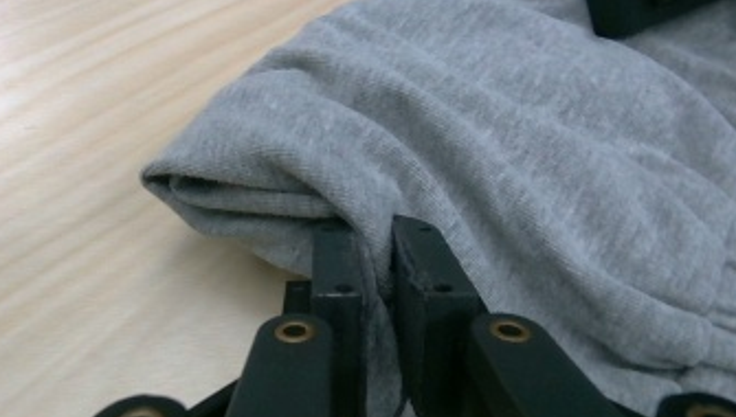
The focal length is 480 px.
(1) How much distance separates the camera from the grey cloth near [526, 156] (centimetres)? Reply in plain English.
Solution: The distance from the camera to the grey cloth near [526, 156] is 13.3cm.
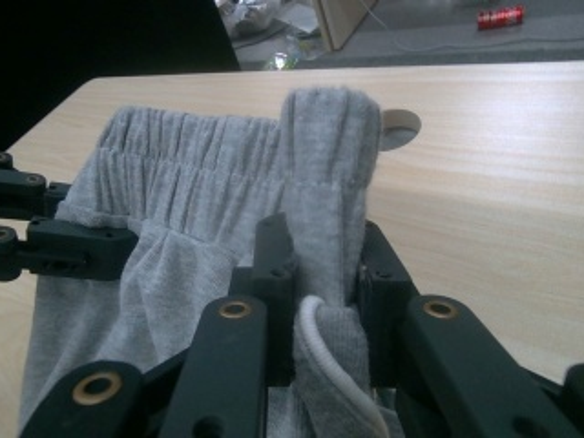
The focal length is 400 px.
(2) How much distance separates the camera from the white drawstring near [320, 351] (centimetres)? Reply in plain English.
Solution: The distance from the camera to the white drawstring near [320, 351] is 7.8cm.
